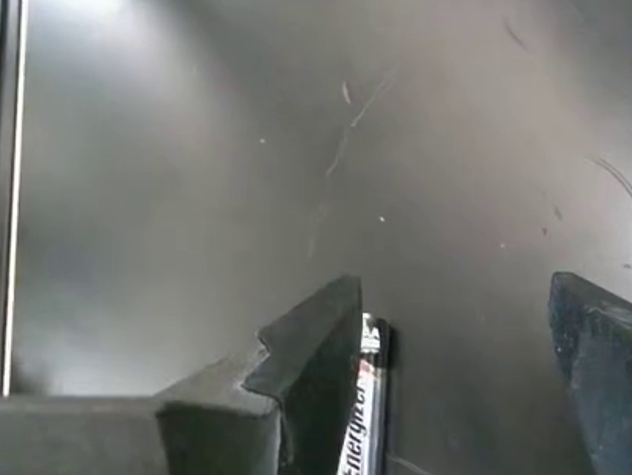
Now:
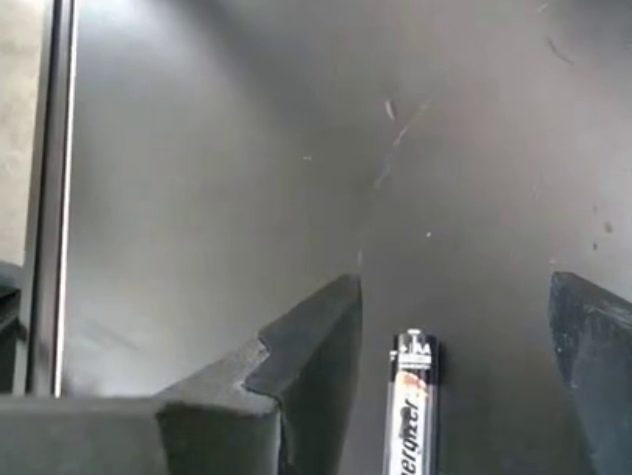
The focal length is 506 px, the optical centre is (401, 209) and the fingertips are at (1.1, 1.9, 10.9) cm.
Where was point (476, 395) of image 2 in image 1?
[428, 379]
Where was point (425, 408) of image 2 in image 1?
[373, 391]
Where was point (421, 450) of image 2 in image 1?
[367, 433]
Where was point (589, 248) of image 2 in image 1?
[538, 233]
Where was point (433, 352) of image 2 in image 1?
[382, 336]
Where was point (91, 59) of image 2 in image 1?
[43, 38]
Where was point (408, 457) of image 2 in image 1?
[354, 438]
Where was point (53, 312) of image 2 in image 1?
[3, 299]
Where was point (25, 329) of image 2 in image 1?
out of view
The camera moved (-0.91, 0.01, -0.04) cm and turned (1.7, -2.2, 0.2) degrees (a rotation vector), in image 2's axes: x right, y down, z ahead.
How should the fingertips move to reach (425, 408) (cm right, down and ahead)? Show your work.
Same point in image 1: (373, 391)
Lens distortion: small
Corrected for the turn = (373, 391) rotated by (-1.7, 2.2, -0.2) degrees = (393, 408)
Disparity in x = 393 - 425 = -32 px
Pixels from centre = 393 - 401 = -8 px
Depth = (focal length * move right - pixels from centre * move ahead) / disparity = (506 * (-0.91) - (-8) * (-0.04)) / (-32) = (-460.46 - 0.32) / (-32) = -460.78 / (-32) = 14.4 cm
Right of the camera = (x - centre x) * depth / focal length = (425 - 401) * 14.4 / 506 = 0.7 cm
Down from the camera = (y - centre y) * depth / focal length = (408 - 209) * 14.4 / 506 = 5.7 cm
From the fingertips = (right, down, depth) - fingertips = (0.7, 5.7, 14.4) - (1.1, 1.9, 10.9) = (-0.4, 3.8, 3.5) cm
Is that point where the fingertips would close? no
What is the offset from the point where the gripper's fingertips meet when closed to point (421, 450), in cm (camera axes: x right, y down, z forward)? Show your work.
Same point in image 1: (367, 433)
Lens distortion: small
Corrected for the turn = (367, 433) rotated by (-1.7, 2.2, -0.2) degrees = (387, 451)
Disparity in x = 387 - 421 = -34 px
Pixels from centre = 387 - 401 = -14 px
Depth = (focal length * move right - pixels from centre * move ahead) / disparity = (506 * (-0.91) - (-14) * (-0.04)) / (-34) = (-460.46 - 0.56) / (-34) = -461.02 / (-34) = 13.6 cm
Right of the camera = (x - centre x) * depth / focal length = (421 - 401) * 13.6 / 506 = 0.5 cm
Down from the camera = (y - centre y) * depth / focal length = (450 - 209) * 13.6 / 506 = 6.5 cm
From the fingertips = (right, down, depth) - fingertips = (0.5, 6.5, 13.6) - (1.1, 1.9, 10.9) = (-0.6, 4.6, 2.7) cm
Is that point where the fingertips would close? no
